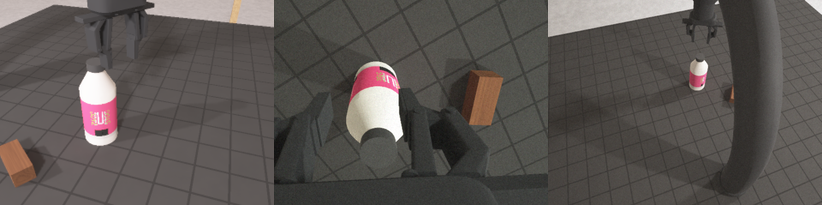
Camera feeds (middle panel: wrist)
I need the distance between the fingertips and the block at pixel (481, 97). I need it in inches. About 8.7 inches.
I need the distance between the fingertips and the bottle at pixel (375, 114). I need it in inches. About 2.2 inches.
